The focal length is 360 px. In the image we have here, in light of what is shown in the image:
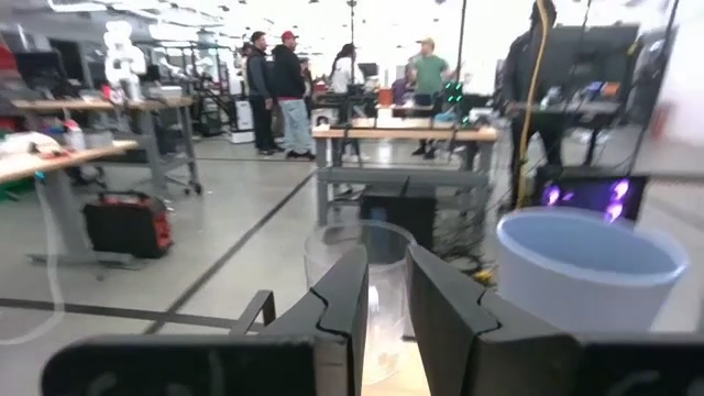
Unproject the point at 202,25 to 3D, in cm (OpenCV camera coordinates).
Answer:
(-220.9, -255.2, 514.9)

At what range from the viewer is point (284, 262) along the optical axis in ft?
7.734

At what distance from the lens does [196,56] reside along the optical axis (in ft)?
17.077

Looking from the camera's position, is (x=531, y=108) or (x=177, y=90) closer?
(x=531, y=108)

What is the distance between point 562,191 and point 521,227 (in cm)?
213.2

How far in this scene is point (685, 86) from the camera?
4.388 m

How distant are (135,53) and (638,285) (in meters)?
3.494

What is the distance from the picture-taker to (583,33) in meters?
2.202

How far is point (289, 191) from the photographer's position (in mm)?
3728

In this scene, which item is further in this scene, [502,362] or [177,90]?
[177,90]

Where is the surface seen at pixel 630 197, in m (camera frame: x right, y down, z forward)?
(1.627, -0.020, 2.074)

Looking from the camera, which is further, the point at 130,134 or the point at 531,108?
the point at 130,134

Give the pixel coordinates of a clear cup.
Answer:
[381, 238]

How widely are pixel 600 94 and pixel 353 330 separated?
110.82 inches

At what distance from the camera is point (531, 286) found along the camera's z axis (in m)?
0.170

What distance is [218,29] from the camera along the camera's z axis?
205.06 inches

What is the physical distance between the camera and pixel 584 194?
2.052 m

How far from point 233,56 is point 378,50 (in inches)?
89.91
